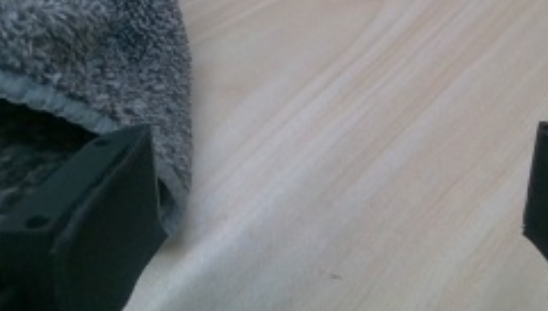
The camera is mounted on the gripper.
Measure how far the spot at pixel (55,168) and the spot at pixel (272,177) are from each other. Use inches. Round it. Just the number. 3
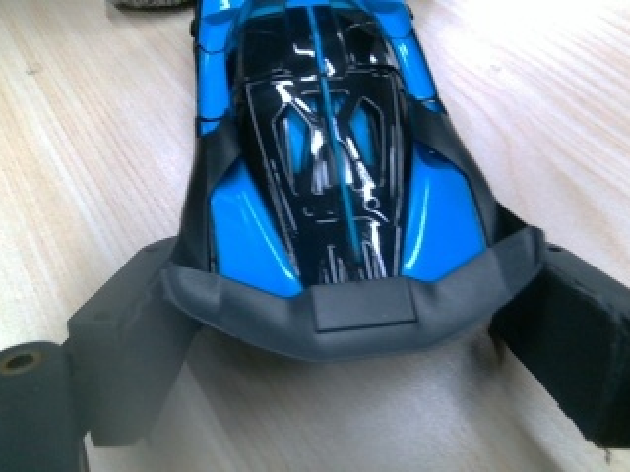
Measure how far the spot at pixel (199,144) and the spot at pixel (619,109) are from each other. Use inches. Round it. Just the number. 5
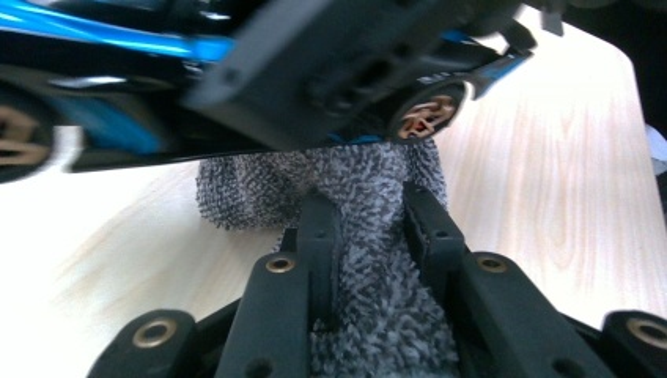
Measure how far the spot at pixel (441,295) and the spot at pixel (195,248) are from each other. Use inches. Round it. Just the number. 4
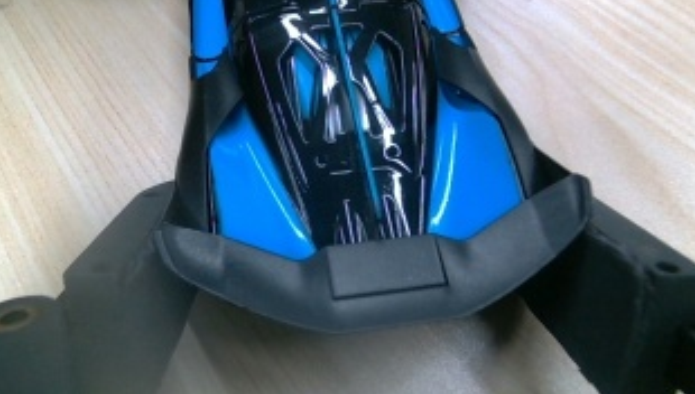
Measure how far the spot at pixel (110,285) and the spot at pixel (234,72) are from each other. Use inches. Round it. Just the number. 2
